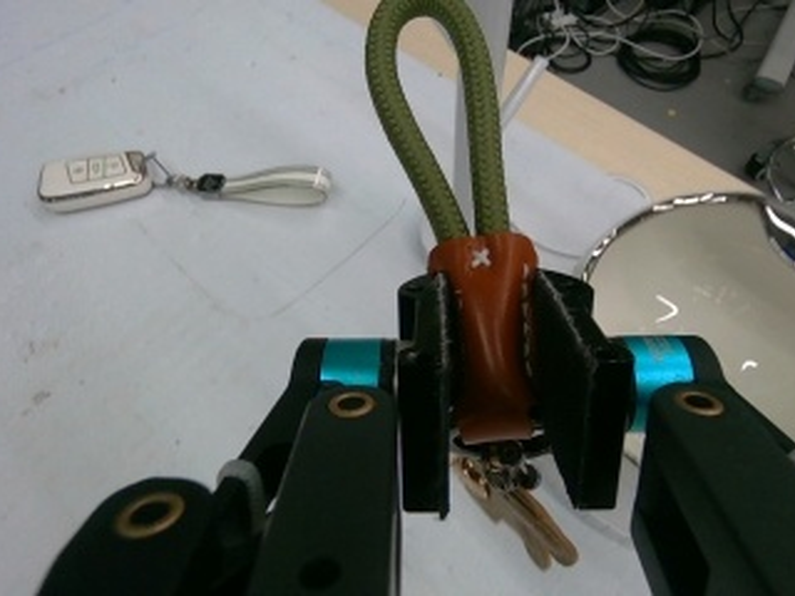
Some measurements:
distance camera the fob near (93, 180)
(in cm) Round it.
Close to 35 centimetres.
Please tell me how long the fob near (93, 180) is. (in cm) Round it.
Estimated 7 centimetres.
